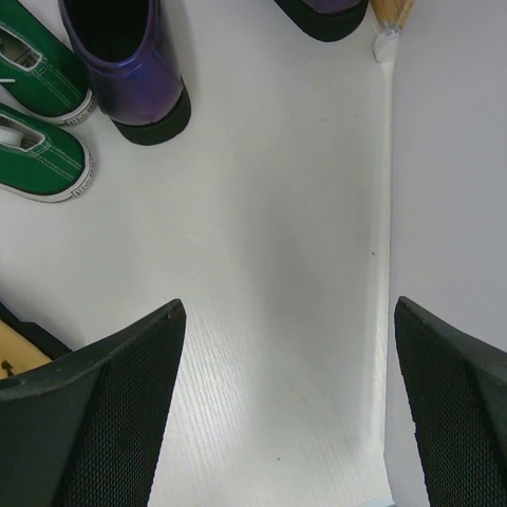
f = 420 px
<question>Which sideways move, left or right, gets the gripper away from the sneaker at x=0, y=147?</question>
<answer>right</answer>
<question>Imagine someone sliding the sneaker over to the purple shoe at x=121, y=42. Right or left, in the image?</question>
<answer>right</answer>
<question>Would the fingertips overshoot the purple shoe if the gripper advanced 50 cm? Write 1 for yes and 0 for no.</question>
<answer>1</answer>
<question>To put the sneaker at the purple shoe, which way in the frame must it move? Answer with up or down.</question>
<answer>up</answer>
